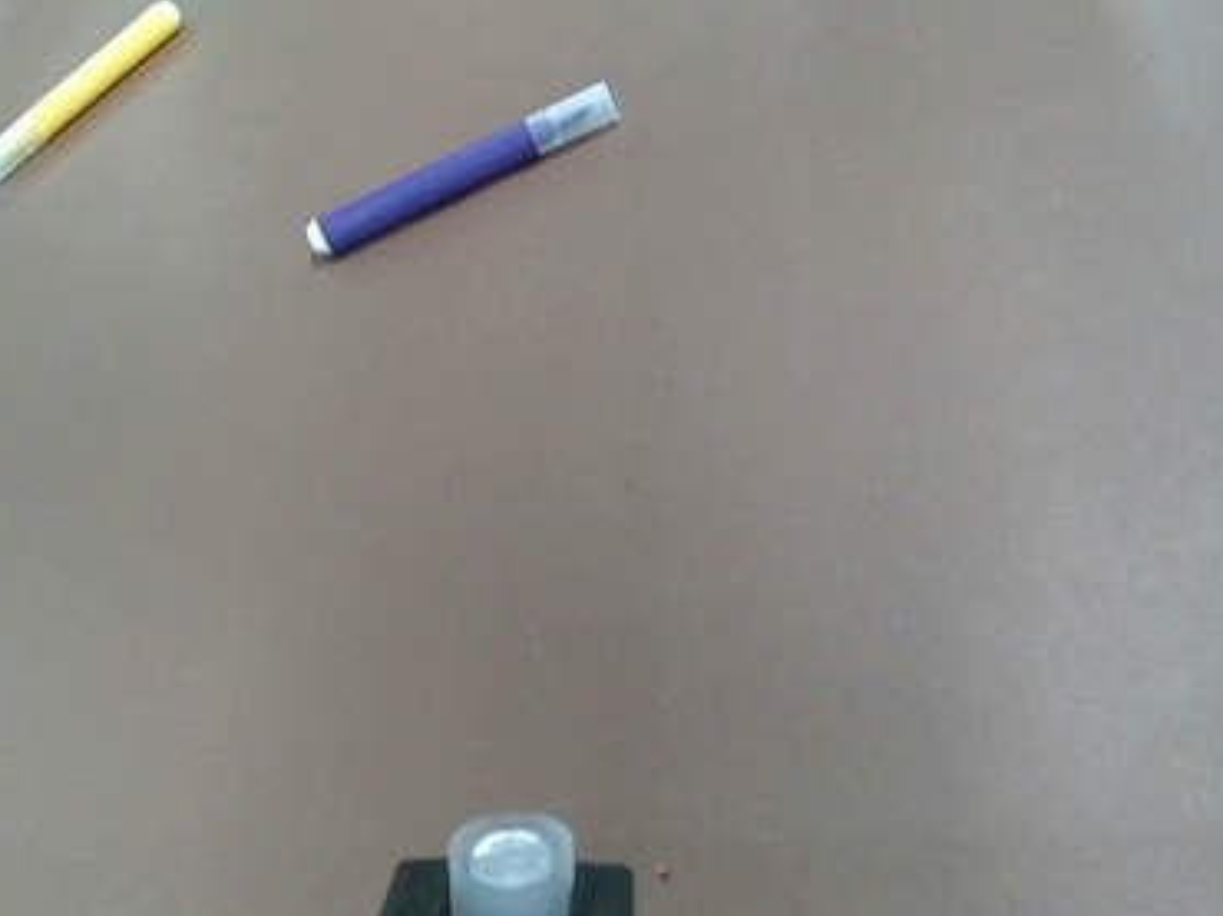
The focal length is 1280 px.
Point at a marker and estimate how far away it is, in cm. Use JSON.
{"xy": [520, 143], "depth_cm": 50.1}
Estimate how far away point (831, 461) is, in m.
0.381
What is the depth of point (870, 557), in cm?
35.8
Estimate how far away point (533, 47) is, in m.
0.553
